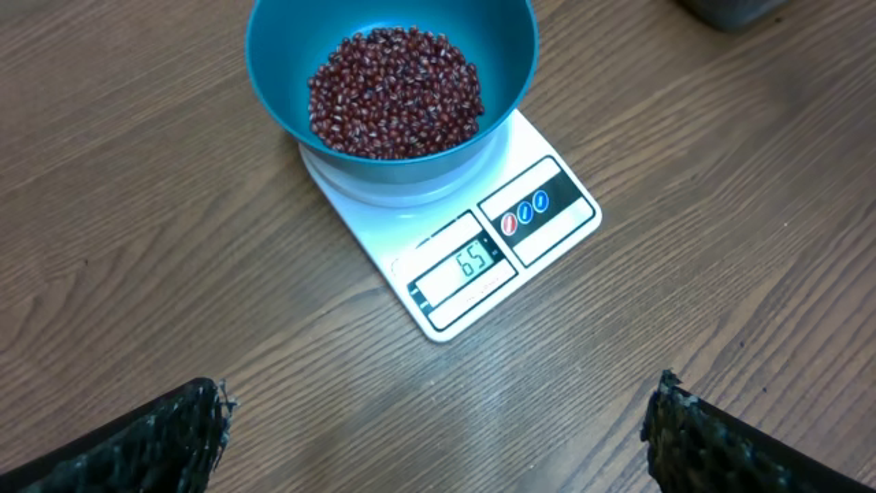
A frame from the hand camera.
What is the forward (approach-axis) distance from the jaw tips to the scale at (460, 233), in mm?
206 millimetres
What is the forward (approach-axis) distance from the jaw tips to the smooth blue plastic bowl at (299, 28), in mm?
252 millimetres
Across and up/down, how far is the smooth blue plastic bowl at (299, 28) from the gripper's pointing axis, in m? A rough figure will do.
left: 0.09 metres and up: 0.07 metres
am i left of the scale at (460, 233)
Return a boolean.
true
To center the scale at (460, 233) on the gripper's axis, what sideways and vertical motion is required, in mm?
right: 14 millimetres and down: 52 millimetres
